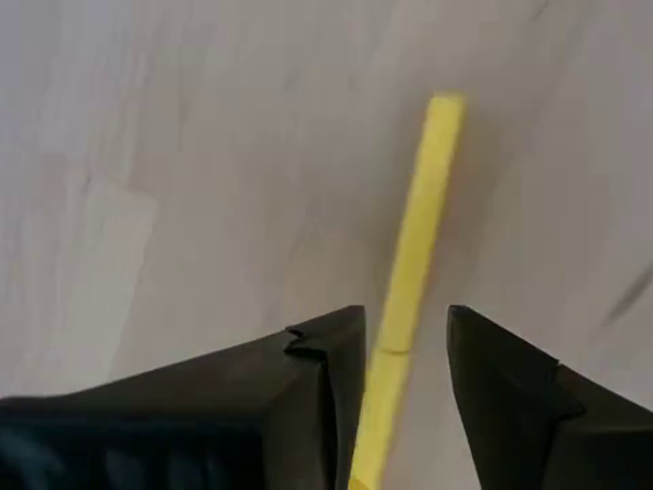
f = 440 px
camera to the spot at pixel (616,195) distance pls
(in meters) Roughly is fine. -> 0.12 m
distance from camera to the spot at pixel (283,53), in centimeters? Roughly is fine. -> 13 cm
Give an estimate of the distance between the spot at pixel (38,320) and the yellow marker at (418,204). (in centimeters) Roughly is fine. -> 13 cm
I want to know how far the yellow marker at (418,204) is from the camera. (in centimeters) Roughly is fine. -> 13 cm
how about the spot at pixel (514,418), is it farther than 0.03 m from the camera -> Yes
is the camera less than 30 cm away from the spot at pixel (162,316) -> Yes
